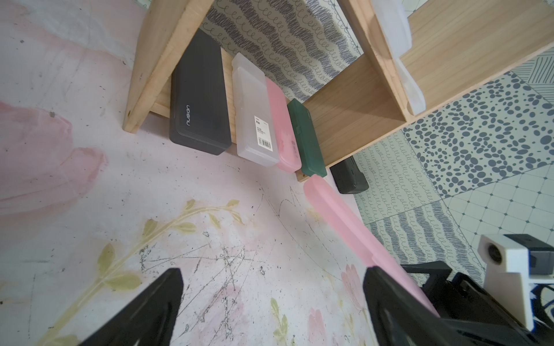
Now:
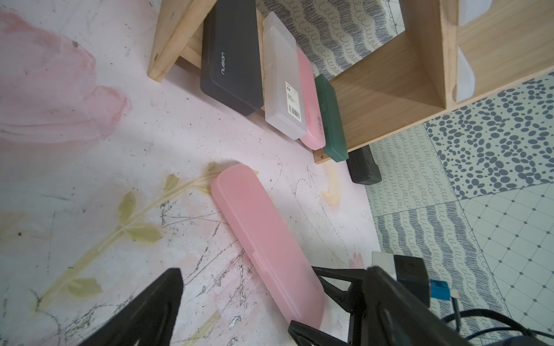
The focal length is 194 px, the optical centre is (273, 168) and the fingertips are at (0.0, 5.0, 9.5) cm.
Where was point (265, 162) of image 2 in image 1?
[245, 190]
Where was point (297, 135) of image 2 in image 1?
[270, 163]
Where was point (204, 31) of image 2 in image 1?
[171, 86]
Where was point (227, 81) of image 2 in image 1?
[193, 130]
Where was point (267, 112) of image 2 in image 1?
[239, 147]
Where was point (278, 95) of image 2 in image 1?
[247, 131]
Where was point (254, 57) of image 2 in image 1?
[220, 101]
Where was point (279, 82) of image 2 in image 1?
[248, 119]
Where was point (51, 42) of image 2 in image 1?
[29, 117]
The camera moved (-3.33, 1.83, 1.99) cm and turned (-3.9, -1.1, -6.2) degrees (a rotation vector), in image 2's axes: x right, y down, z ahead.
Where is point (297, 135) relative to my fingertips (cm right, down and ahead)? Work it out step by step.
Match in image 1: (270, 163)
Lens distortion: small
Corrected for the turn = (270, 163) rotated by (3.9, 1.1, 6.2) degrees = (275, 150)
Disparity in x = 275 - 297 = -22 px
Pixels from centre = 275 - 273 = 2 px
Depth = (focal length · move right - pixels from centre · move ahead) / disparity = (194 · (-3.33) - 2 · 1.99) / (-22) = (-646.02 - 3.98) / (-22) = -650 / (-22) = 29.5 cm
Right of the camera ≈ 3.6 cm
Down from the camera ≈ -4.7 cm
Offset = (right, down, depth) - fingertips = (3.6, -4.7, 29.5) - (0.0, 5.0, 9.5) = (3.6, -9.7, 20.0) cm
Would the fingertips close on that exact spot? no
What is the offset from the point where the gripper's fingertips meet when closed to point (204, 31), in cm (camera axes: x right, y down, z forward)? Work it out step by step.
Match in image 1: (171, 86)
Lens distortion: small, but non-square pixels can throw off triangulation
Depth ≈ 21.8 cm
Right of the camera ≈ -7.7 cm
Down from the camera ≈ -14.4 cm
Offset = (right, down, depth) - fingertips = (-7.7, -14.4, 21.8) - (0.0, 5.0, 9.5) = (-7.7, -19.4, 12.3) cm
Would the fingertips close on that exact spot? no
